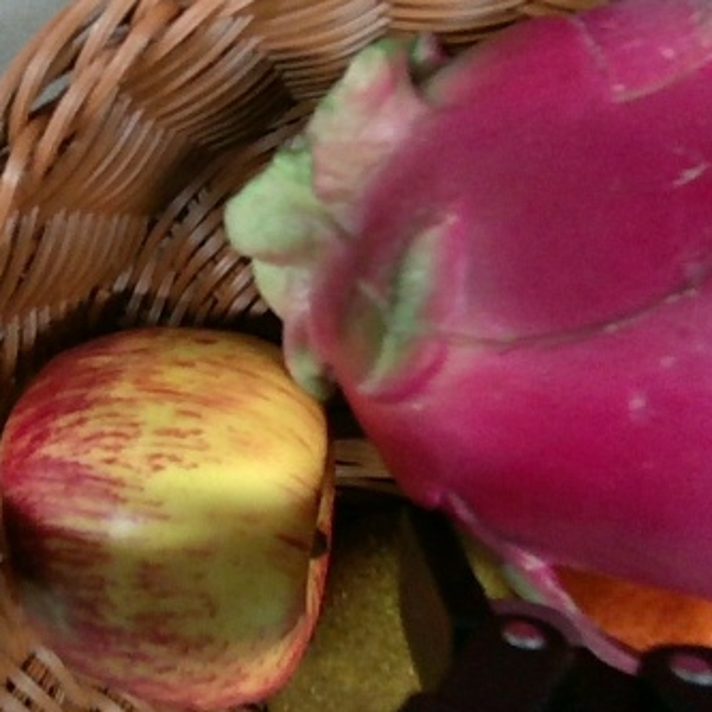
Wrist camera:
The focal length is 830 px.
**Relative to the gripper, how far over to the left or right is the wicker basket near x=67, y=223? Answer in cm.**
2.3 left

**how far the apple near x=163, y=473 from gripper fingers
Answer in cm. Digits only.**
4.7

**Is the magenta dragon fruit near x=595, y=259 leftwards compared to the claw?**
No

